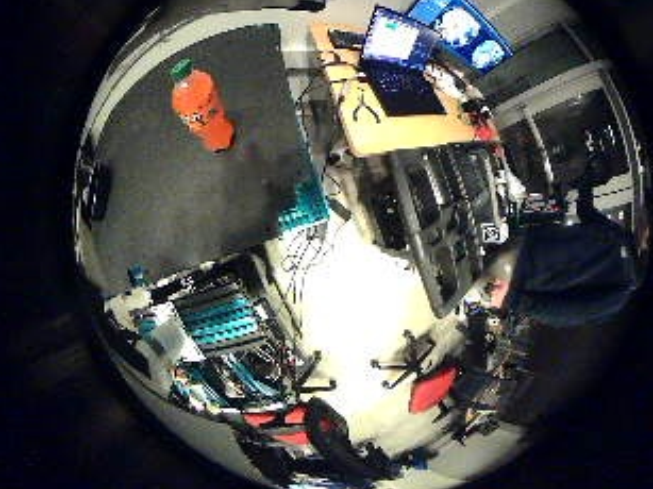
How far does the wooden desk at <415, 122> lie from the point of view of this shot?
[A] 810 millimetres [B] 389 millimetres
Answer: [B]
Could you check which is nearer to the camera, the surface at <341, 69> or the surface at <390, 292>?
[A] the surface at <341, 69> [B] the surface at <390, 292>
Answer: [A]
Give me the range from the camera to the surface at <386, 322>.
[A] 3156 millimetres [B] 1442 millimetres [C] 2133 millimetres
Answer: [B]
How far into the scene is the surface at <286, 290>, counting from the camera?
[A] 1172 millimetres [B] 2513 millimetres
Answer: [A]
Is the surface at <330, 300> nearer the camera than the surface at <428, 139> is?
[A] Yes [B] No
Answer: [B]
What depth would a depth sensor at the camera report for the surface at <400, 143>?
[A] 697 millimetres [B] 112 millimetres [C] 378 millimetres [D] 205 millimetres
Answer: [C]
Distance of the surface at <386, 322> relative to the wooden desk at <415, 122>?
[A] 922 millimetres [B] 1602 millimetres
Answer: [B]
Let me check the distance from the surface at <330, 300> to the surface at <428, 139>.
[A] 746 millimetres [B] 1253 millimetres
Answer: [B]
